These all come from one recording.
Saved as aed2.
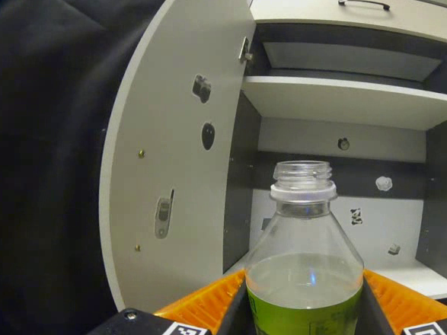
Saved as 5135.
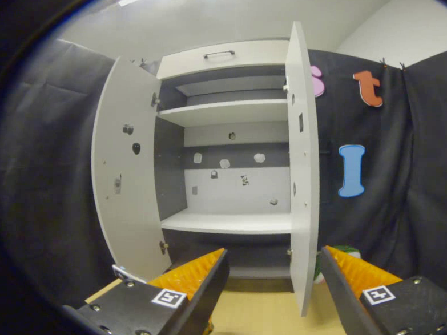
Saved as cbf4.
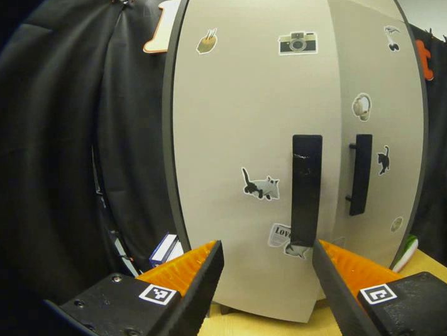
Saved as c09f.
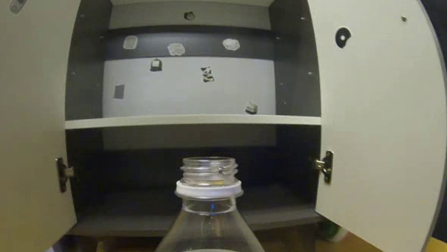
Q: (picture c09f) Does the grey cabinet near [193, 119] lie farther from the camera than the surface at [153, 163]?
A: No.
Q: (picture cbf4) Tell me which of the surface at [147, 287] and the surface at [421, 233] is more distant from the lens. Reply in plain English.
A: It would be the surface at [421, 233].
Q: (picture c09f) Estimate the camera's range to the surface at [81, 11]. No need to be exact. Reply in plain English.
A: I'd say 15 in.
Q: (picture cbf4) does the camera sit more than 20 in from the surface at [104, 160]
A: Yes.
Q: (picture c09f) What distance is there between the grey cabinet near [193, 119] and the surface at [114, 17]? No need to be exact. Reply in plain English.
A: Best guess: 21 in.
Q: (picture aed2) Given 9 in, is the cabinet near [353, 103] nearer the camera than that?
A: No.
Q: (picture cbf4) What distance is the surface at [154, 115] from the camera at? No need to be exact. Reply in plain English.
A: Somewhere near 27 in.
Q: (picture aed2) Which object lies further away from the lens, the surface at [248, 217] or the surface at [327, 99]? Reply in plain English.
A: The surface at [248, 217] is farther.
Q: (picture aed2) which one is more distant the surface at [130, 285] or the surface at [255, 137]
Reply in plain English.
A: The surface at [255, 137] is more distant.
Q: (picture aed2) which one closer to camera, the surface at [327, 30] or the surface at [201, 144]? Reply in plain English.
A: Looks like the surface at [201, 144].
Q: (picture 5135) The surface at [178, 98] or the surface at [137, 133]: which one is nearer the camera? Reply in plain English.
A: the surface at [137, 133]
